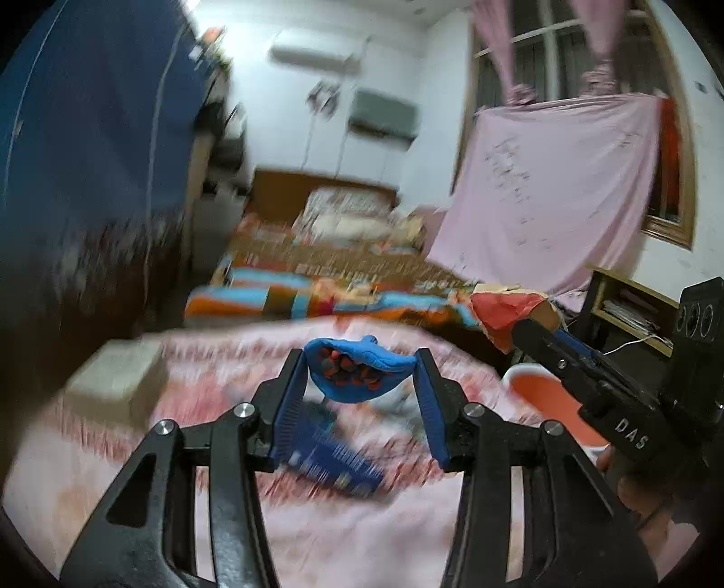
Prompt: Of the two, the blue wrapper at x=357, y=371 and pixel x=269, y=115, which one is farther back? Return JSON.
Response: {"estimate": "pixel x=269, y=115"}

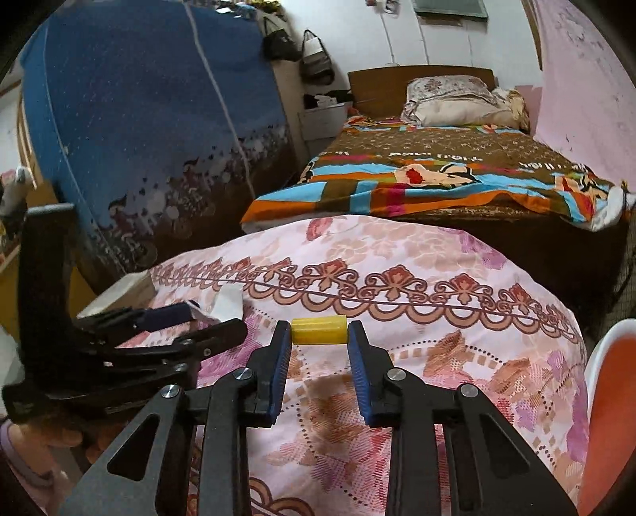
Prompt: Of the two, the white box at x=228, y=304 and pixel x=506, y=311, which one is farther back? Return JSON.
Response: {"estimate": "white box at x=228, y=304"}

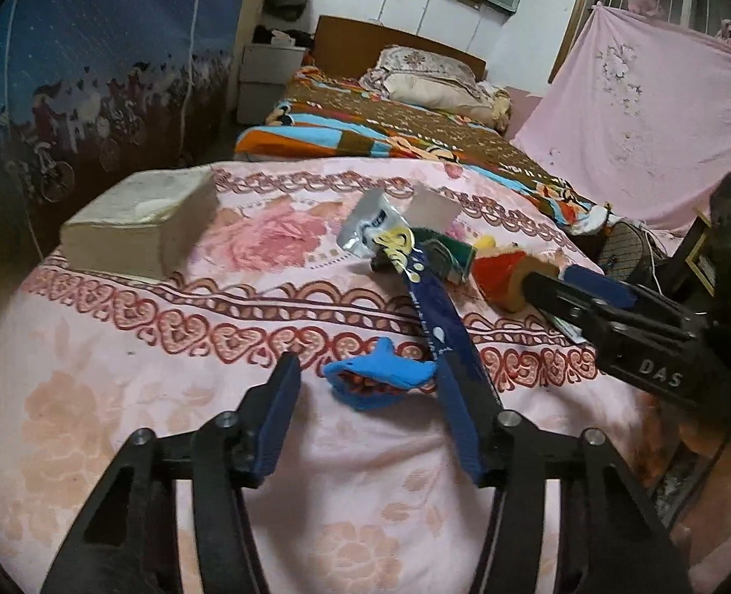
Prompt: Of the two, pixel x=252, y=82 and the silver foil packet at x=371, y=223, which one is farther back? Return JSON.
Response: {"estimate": "pixel x=252, y=82"}

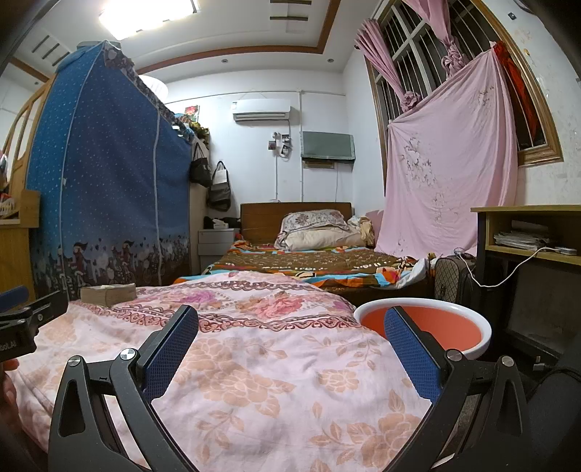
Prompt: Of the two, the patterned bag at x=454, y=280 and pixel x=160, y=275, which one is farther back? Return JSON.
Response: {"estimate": "pixel x=160, y=275"}

